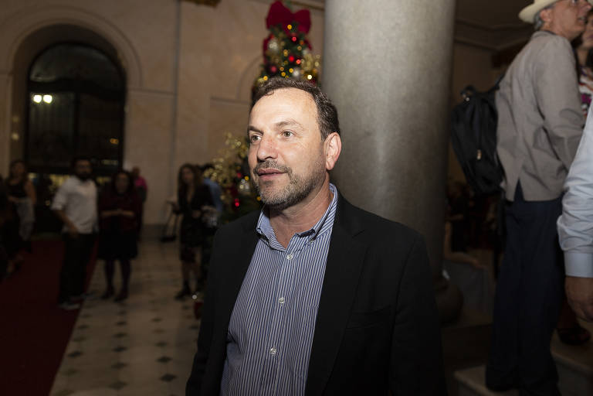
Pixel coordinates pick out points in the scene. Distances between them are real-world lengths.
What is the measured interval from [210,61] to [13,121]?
533 cm

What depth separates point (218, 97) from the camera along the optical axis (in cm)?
1203

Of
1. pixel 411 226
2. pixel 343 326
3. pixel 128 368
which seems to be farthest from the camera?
pixel 128 368

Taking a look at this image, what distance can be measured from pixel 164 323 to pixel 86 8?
948 centimetres

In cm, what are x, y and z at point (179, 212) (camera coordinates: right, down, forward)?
(-174, 21, 623)

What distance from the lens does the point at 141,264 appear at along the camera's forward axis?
326 inches

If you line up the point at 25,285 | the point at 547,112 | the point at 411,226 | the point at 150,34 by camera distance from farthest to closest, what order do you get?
the point at 150,34, the point at 25,285, the point at 411,226, the point at 547,112

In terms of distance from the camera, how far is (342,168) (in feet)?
8.34

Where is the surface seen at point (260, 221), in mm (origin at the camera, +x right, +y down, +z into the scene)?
(-144, 94, 1674)

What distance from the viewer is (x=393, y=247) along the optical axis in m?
1.42

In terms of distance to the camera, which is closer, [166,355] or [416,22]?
[416,22]

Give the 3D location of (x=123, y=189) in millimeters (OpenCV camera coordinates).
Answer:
(-2449, -125, 5906)

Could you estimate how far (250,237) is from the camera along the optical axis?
1677 millimetres

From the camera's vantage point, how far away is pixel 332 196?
1716mm

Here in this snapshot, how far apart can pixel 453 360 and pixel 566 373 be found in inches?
24.4

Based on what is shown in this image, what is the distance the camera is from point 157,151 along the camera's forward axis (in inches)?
454

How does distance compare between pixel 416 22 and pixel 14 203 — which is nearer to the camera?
pixel 416 22

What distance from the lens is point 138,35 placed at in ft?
37.1

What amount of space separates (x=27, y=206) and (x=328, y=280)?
25.4 feet

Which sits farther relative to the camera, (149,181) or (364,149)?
(149,181)

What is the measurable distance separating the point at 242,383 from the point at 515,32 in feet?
54.3

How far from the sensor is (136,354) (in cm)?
419

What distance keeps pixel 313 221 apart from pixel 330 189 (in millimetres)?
197
